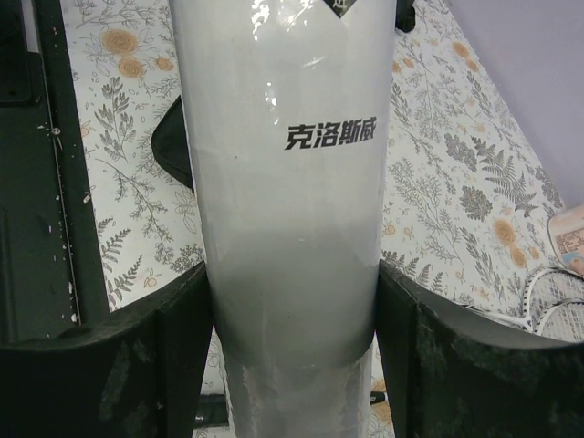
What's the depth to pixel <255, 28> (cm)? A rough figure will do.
8 cm
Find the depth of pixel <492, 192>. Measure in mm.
551 mm
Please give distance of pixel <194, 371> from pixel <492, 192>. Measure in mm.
559 mm
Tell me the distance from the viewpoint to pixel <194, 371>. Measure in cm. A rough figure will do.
12 cm
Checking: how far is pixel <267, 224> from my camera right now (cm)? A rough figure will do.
9 cm
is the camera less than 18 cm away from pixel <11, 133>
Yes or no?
No
